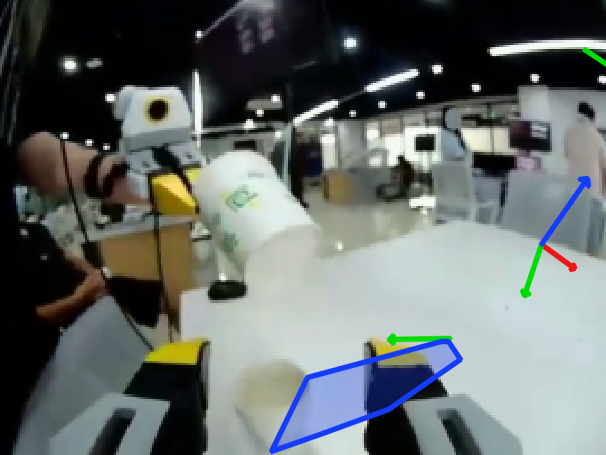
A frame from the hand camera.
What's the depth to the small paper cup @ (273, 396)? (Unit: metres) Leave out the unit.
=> 0.177
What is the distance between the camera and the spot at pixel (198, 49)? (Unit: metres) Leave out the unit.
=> 0.753
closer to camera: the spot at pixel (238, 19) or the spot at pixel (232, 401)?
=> spot at pixel (232, 401)
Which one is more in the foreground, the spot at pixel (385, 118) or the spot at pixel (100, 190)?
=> spot at pixel (100, 190)
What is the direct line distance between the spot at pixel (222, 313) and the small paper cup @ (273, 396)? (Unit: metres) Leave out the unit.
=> 0.359
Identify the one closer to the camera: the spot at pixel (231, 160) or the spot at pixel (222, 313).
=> spot at pixel (231, 160)
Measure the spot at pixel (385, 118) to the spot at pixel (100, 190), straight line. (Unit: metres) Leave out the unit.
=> 6.646
